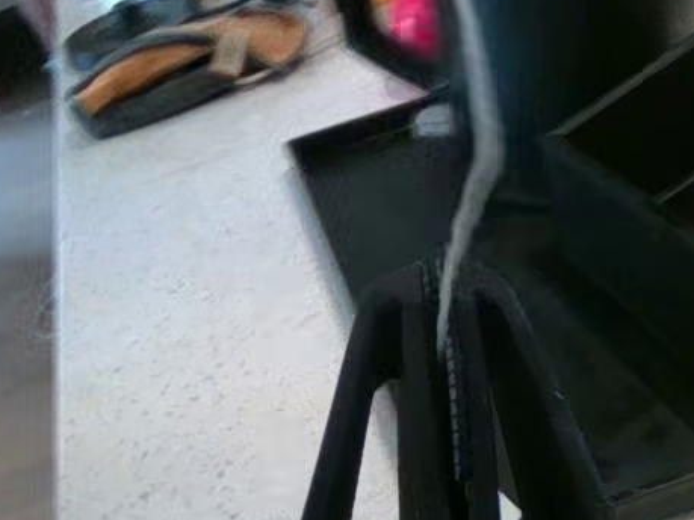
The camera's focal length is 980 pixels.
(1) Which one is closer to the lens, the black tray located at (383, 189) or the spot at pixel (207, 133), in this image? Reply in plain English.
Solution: Going with the black tray located at (383, 189).
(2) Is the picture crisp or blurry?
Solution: Rather soft and blurry
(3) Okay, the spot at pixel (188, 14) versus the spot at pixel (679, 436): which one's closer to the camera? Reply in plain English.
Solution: Pretty sure it's the spot at pixel (679, 436).
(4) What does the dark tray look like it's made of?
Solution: It looks like it's made of black plastic, though it could be painted metal.
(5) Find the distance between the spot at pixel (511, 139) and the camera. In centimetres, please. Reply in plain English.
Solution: The camera is 48 cm from the spot at pixel (511, 139).
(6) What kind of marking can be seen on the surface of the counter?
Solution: Small grey specks
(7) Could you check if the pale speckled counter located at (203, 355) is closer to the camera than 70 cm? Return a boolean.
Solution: True
